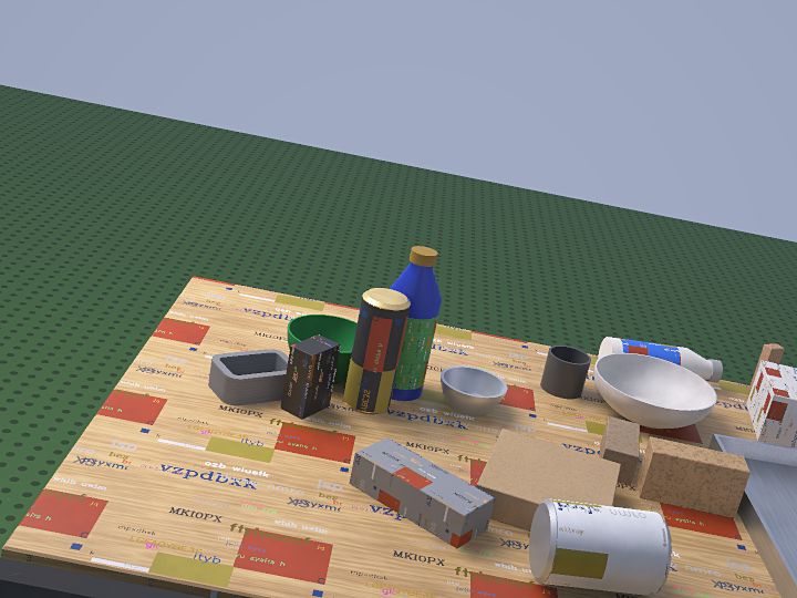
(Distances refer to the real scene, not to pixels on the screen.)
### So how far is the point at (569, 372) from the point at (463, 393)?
16.9 centimetres

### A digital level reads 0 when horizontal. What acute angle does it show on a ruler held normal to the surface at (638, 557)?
26°

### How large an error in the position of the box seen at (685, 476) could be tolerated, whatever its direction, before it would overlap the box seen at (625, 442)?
0.6 centimetres

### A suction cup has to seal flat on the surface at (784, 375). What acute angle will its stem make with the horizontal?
90°

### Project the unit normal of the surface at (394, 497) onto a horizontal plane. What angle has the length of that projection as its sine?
90°

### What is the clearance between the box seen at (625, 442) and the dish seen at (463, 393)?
11.8 centimetres

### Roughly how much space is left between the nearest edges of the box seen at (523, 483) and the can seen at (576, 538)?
0.8 centimetres

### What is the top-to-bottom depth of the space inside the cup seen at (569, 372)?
4.6 centimetres

